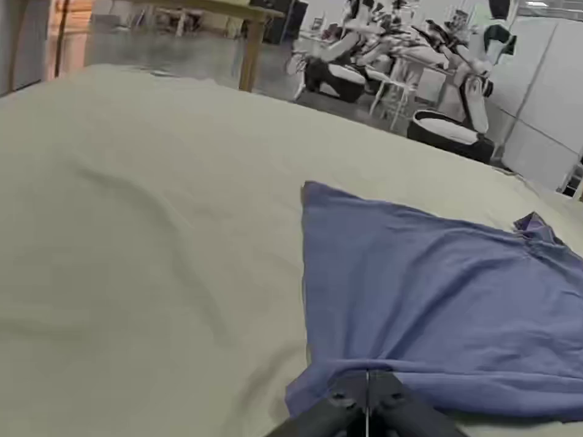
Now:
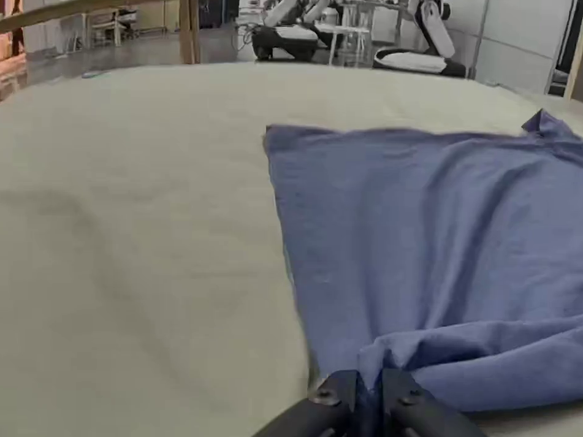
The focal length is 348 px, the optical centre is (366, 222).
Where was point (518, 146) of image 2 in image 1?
[502, 240]
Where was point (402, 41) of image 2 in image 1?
[443, 105]
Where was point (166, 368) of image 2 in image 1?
[214, 337]
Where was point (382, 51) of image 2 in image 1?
[422, 112]
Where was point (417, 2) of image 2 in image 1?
[463, 75]
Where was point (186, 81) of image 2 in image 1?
[243, 114]
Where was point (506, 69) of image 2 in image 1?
[532, 154]
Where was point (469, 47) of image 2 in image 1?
[504, 125]
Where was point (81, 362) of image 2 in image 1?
[154, 319]
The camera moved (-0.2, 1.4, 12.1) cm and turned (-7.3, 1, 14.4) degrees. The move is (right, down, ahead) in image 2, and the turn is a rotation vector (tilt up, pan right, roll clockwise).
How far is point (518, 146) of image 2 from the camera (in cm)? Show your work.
In image 1: (502, 240)
Lens distortion: too large to triangulate
Depth ≈ 48.7 cm
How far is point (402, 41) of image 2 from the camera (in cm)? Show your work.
In image 1: (443, 105)
Lens distortion: too large to triangulate
Depth ≈ 439.2 cm
